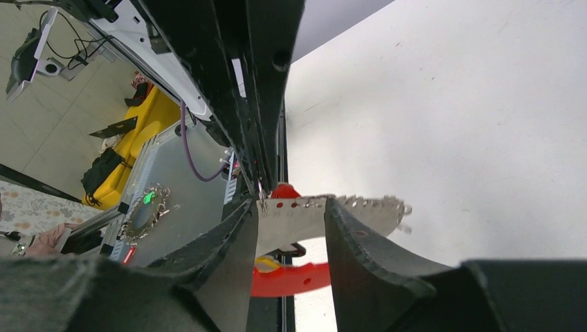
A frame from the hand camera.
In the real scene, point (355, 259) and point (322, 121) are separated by 493 mm, point to point.
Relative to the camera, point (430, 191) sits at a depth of 361 mm.
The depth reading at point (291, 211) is 179 mm.
